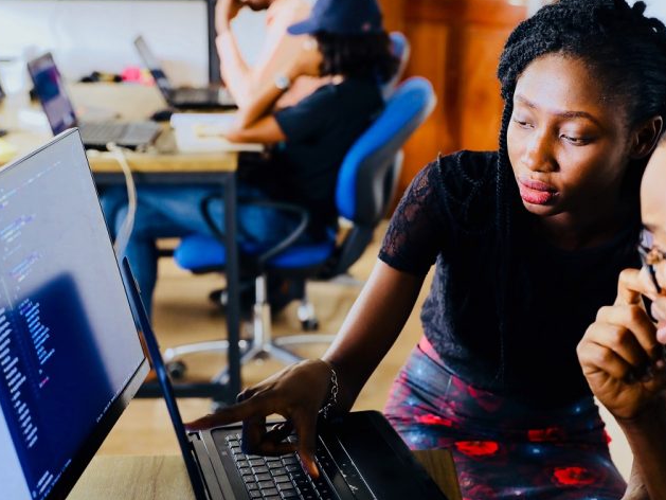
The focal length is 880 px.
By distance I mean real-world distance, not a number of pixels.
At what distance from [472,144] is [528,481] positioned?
2794 millimetres

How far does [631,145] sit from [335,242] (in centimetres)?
145

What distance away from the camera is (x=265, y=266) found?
242cm

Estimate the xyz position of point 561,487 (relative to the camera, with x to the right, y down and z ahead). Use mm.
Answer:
(312, 324, 1198)

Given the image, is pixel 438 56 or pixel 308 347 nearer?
pixel 308 347

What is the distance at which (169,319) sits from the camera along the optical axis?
3.06 metres

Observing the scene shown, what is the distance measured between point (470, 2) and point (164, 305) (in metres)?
1.79

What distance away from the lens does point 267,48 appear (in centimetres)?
276

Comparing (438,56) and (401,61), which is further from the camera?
(438,56)

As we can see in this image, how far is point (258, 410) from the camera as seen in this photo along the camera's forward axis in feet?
3.31

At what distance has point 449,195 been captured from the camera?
1249 mm

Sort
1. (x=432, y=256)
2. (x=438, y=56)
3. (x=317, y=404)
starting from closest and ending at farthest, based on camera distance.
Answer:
(x=317, y=404) → (x=432, y=256) → (x=438, y=56)

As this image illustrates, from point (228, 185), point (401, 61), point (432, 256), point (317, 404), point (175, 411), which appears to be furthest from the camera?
point (401, 61)

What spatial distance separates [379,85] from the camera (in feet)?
8.36

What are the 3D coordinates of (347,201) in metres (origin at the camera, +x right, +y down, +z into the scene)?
(0.04, -0.13, 2.40)

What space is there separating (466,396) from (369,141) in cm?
113

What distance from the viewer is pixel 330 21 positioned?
2459 mm

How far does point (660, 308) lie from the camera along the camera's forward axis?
79cm

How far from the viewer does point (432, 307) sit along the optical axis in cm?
139

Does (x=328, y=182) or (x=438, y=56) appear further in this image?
(x=438, y=56)

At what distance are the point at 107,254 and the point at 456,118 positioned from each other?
307 cm

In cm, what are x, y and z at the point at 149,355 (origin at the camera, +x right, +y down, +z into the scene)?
(-20, 12, 98)

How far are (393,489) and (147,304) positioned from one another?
1828mm
